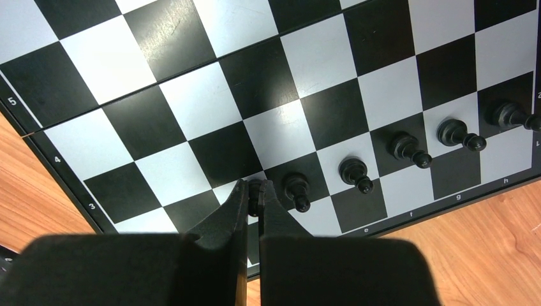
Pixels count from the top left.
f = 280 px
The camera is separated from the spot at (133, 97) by 5.3 in.
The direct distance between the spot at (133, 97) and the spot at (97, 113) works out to 0.8 in.
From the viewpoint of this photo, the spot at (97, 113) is 5.4 in away.
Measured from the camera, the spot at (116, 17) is 4.8 in away.
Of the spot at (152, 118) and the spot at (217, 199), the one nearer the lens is the spot at (152, 118).
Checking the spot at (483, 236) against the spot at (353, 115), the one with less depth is the spot at (353, 115).
